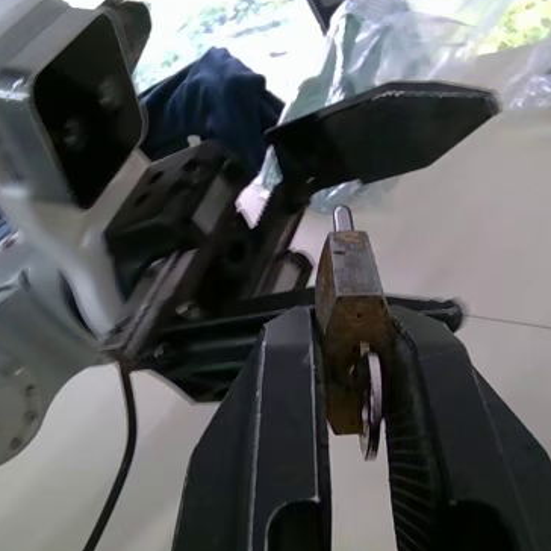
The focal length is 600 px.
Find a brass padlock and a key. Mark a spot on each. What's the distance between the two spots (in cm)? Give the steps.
Brass padlock: at (347, 326), depth ≈ 8.6 cm
Key: at (370, 410), depth ≈ 8.1 cm
Difference in the image plane ≈ 1.1 cm
Depth difference = 8.6 − 8.1 = 0.5 cm
Total distance = √(difference in the image plane² + depth difference²) = √(1.1² + 0.5²) = 1.2 cm
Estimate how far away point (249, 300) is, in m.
0.158
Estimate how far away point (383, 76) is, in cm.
53.4
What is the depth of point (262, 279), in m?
0.175
